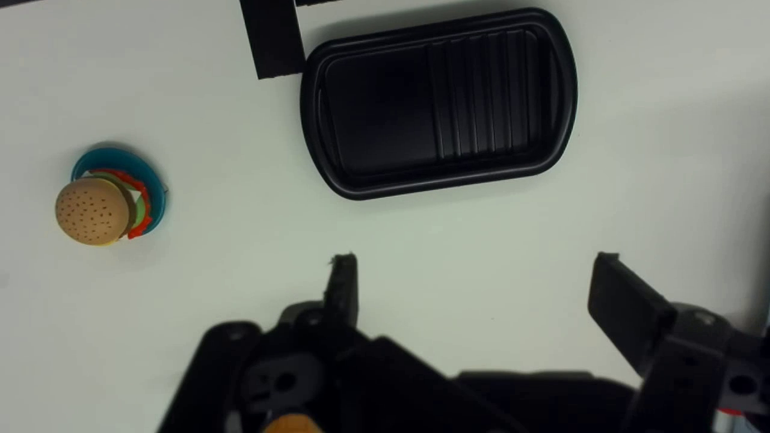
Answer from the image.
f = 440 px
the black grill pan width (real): 15.4 centimetres
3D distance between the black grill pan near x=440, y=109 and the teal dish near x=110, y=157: 33.9 centimetres
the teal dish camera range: 45.2 centimetres
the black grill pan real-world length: 26.1 centimetres
